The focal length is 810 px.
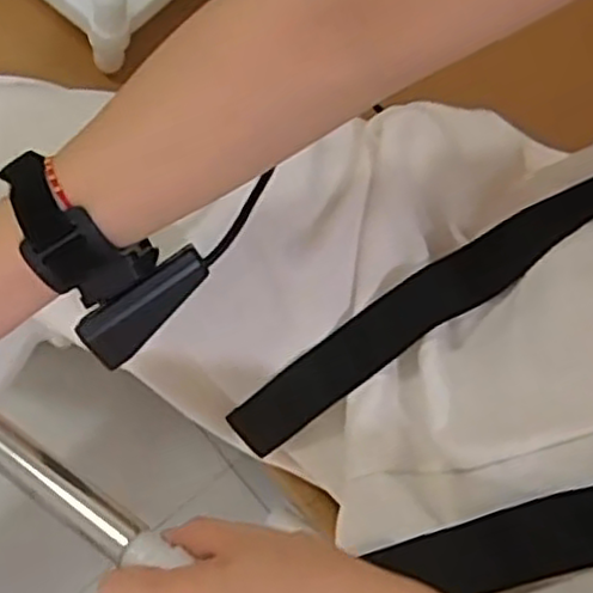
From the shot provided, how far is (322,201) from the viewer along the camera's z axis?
0.441 metres

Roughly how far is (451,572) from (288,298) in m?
0.155

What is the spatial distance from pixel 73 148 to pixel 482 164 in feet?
0.715

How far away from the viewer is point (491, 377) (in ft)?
1.315

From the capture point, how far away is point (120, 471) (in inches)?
32.46

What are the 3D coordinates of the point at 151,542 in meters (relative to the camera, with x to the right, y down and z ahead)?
(-0.062, 0.106, 0.344)

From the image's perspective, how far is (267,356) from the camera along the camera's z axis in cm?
45.1

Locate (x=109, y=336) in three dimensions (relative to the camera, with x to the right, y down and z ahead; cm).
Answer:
(-9.0, 1.9, 38.3)

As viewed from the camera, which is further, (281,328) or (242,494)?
(242,494)

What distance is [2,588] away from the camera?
762mm

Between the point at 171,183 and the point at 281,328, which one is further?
the point at 281,328

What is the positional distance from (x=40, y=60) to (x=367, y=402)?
1.136 ft

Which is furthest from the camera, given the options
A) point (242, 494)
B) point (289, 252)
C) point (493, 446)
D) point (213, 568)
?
point (242, 494)

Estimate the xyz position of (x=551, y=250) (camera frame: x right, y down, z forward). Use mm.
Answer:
(117, -21, 392)

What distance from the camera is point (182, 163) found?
335 mm

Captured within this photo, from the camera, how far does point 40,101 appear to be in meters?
0.483

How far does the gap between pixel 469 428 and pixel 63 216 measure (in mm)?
212

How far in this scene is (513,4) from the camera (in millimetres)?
289

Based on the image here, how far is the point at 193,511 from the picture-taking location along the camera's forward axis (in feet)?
2.647

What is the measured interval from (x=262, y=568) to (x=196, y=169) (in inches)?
6.35

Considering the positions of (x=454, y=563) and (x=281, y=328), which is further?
(x=281, y=328)

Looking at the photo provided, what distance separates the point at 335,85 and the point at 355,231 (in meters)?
0.131

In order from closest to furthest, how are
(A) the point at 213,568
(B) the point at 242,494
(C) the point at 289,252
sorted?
1. (A) the point at 213,568
2. (C) the point at 289,252
3. (B) the point at 242,494
